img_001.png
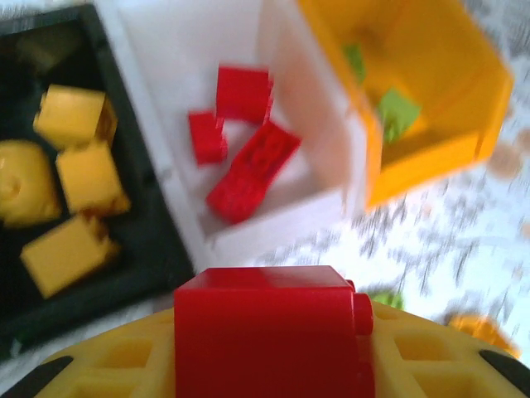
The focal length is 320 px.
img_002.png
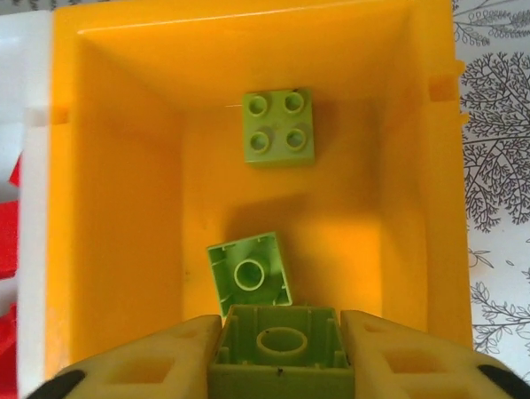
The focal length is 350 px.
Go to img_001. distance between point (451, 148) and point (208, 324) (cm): 23.3
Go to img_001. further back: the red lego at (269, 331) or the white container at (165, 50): white container
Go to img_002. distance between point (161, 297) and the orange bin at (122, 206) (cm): 4.9
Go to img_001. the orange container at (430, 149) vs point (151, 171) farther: orange container at (430, 149)
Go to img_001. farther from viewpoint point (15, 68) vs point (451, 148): point (451, 148)
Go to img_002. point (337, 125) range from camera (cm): 16.6
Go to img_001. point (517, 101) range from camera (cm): 31.2
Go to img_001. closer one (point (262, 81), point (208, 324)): point (208, 324)
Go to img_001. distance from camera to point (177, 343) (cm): 6.7
